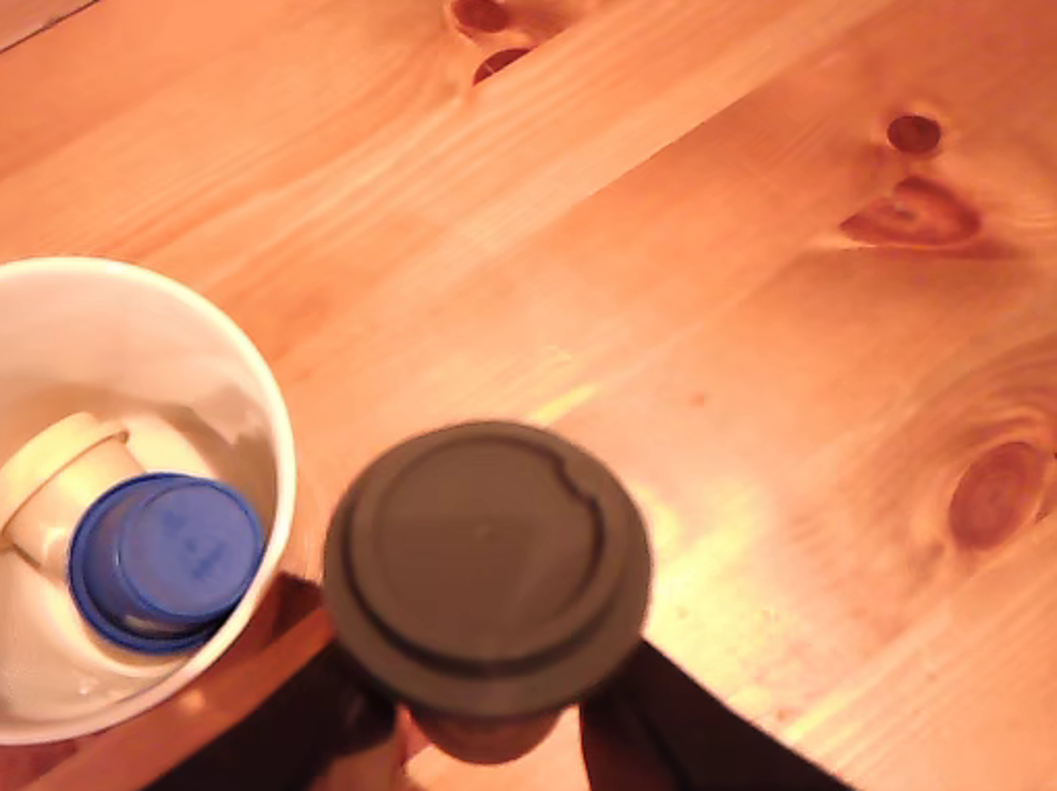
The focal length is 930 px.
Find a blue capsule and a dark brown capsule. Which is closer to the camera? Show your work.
Blue capsule: at (165, 559), depth ≈ 15.4 cm
Dark brown capsule: at (491, 569), depth ≈ 8.6 cm
Compare the depths: 8.6 < 15.4
Answer: dark brown capsule
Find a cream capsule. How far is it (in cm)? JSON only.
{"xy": [55, 488], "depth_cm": 19.1}
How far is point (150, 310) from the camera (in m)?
0.170
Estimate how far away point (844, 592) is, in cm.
23.3
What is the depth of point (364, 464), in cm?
23.7
